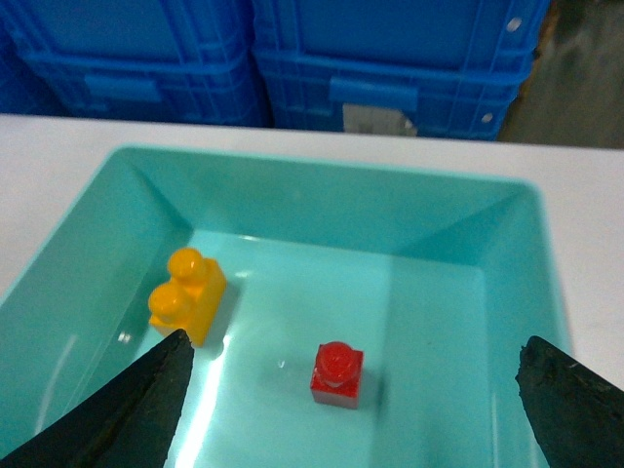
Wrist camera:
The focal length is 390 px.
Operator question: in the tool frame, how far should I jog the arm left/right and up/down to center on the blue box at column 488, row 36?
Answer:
right: 15.6 cm, up: 5.4 cm
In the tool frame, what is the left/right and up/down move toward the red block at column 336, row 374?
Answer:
right: 0.1 cm, down: 11.8 cm
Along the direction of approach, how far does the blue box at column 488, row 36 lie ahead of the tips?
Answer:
36.6 cm
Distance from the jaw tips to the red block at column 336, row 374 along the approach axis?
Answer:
9.0 cm
